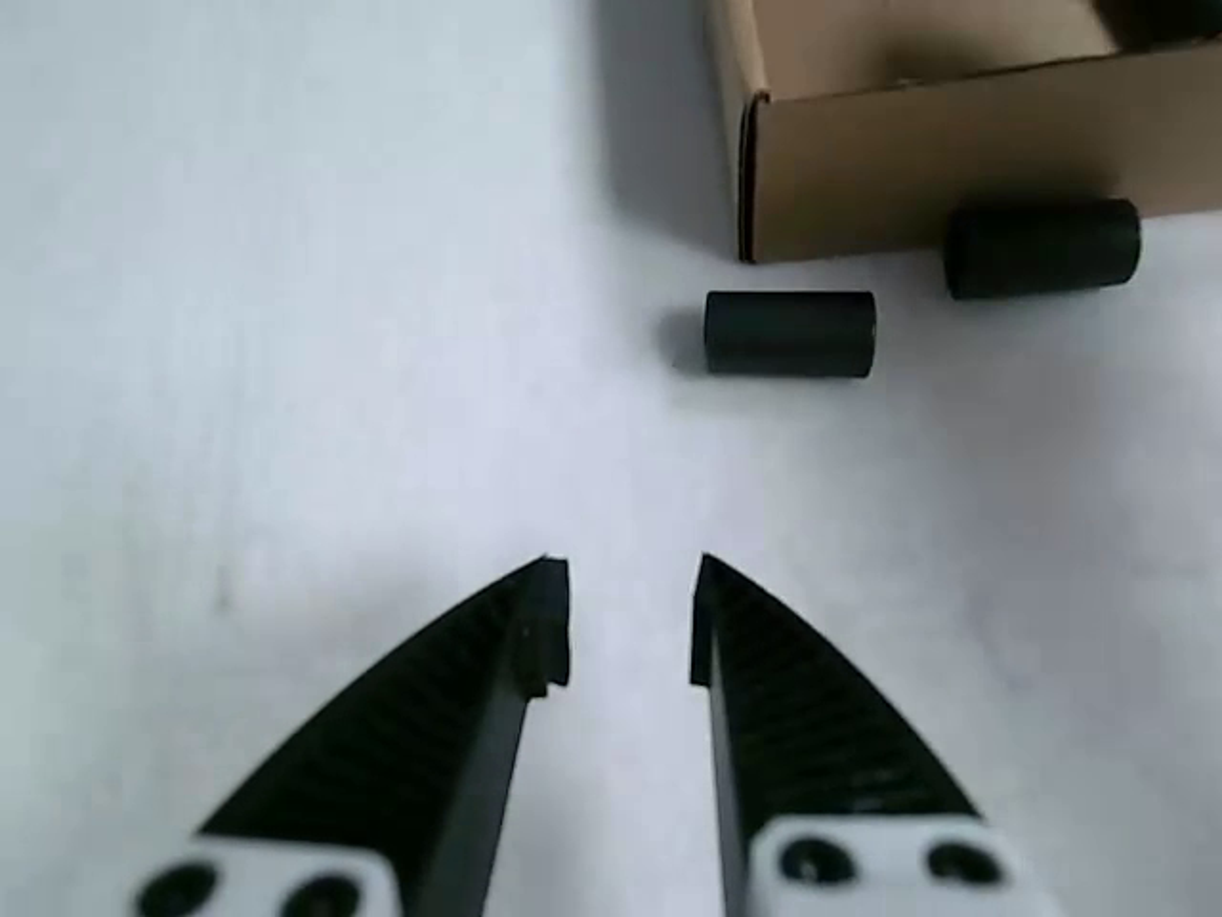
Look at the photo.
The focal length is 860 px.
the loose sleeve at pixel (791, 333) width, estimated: 18 mm.
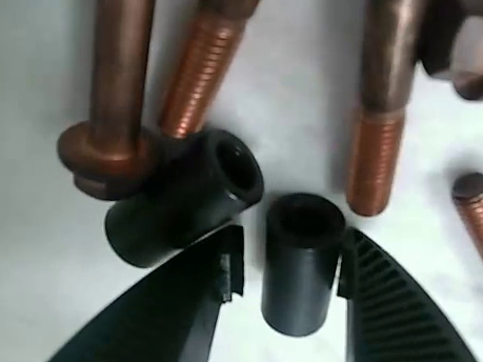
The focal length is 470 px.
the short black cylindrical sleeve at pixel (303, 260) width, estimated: 17 mm.
